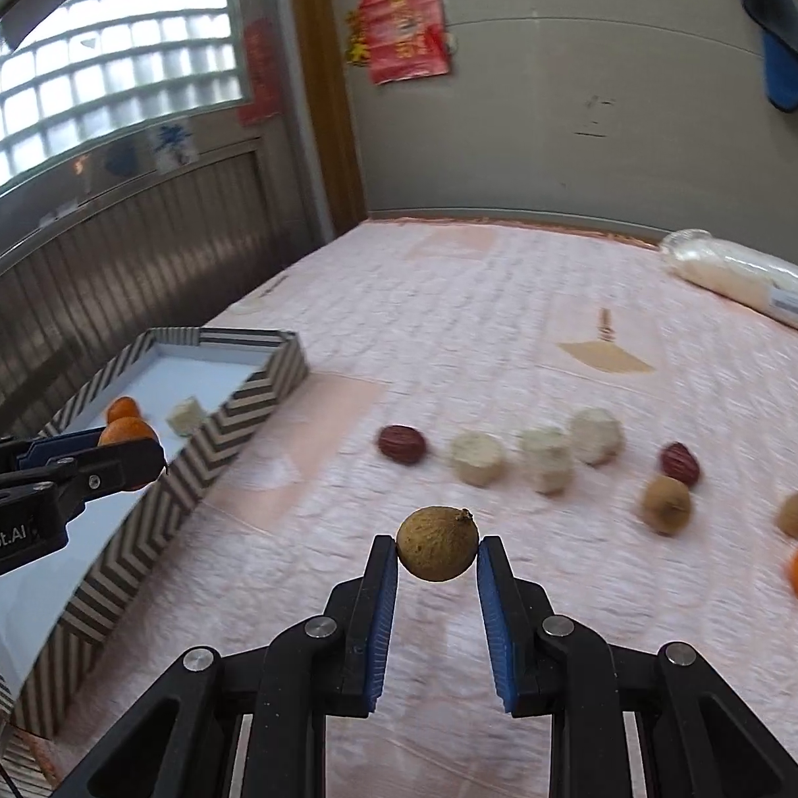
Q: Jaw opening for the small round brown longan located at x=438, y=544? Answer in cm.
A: 2.4 centimetres
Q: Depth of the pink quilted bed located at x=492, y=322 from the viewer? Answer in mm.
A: 327 millimetres
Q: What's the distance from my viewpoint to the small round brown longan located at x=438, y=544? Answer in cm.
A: 11.4 centimetres
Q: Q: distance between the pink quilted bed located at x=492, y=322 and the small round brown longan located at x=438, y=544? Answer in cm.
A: 25.6 centimetres
